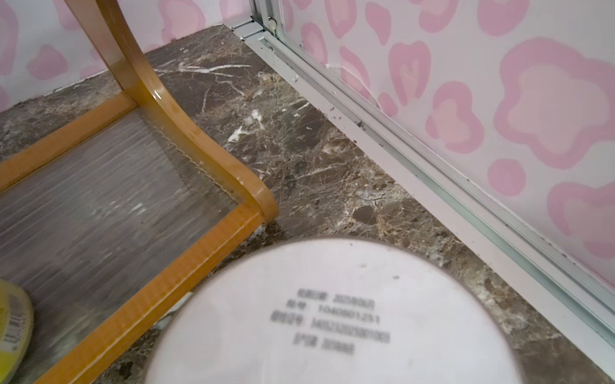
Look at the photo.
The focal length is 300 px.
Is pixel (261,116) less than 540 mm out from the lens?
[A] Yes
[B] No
A
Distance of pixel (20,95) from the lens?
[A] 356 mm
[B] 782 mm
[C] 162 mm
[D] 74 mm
A
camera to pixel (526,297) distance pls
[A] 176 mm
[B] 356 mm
A
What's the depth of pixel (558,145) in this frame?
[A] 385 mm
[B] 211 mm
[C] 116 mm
B
